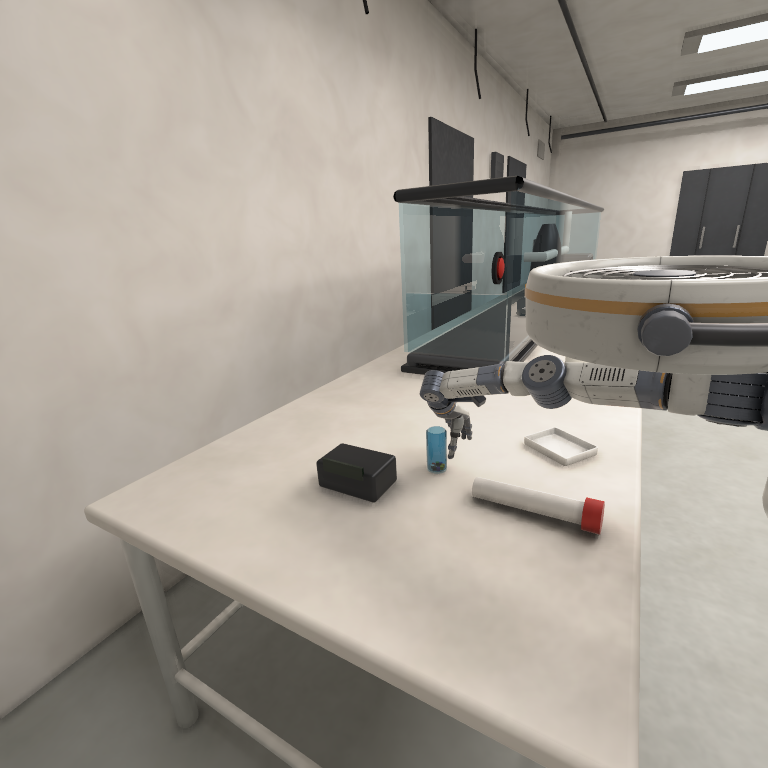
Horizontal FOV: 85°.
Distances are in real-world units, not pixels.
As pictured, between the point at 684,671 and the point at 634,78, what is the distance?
6.586 m

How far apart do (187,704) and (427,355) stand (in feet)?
5.084

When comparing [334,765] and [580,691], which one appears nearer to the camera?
[580,691]

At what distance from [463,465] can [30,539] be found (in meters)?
1.479

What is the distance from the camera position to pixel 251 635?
5.491 feet

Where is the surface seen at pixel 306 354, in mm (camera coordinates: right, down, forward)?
(-471, -179, 2554)

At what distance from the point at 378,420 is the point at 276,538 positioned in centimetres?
64.8

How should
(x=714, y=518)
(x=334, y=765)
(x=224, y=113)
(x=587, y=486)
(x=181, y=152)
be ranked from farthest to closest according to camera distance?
(x=714, y=518)
(x=224, y=113)
(x=181, y=152)
(x=334, y=765)
(x=587, y=486)

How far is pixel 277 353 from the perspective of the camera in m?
2.340

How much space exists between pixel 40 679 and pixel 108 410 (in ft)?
3.223

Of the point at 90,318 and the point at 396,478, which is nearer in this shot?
the point at 396,478

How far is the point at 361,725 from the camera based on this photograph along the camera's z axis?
1.343 metres

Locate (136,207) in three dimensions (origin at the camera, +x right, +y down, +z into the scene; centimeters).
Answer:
(-94.1, -67.1, 159.7)

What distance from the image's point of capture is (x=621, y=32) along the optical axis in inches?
158.76

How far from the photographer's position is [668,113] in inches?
274.51

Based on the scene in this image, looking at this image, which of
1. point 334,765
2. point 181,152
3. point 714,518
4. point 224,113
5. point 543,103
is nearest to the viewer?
point 334,765

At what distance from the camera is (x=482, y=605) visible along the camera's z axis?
736 mm

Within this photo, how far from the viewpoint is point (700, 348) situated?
1.164ft

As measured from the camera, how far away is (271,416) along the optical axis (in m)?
1.591

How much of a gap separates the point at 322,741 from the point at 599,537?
1.103 m

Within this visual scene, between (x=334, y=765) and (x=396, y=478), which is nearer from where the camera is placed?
(x=396, y=478)

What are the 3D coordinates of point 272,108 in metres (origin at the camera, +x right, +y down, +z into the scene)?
(-0.557, -1.377, 2.101)

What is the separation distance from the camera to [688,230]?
7.274 meters
